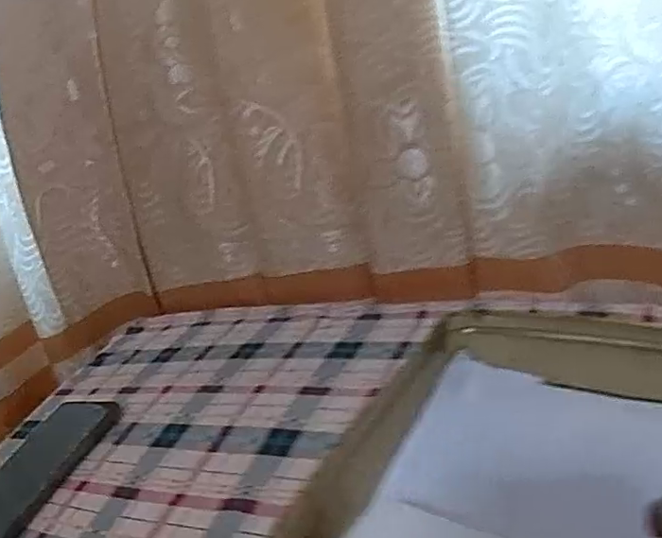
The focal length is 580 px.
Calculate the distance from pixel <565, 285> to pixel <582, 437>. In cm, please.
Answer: 19.6 centimetres.
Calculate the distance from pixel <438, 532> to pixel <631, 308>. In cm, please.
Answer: 28.2 centimetres.
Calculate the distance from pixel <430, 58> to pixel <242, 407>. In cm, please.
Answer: 26.3 centimetres.
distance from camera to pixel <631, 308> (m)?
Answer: 0.387 metres.
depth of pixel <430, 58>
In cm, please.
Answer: 37.8 centimetres.
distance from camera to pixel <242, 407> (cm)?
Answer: 36.7 centimetres.
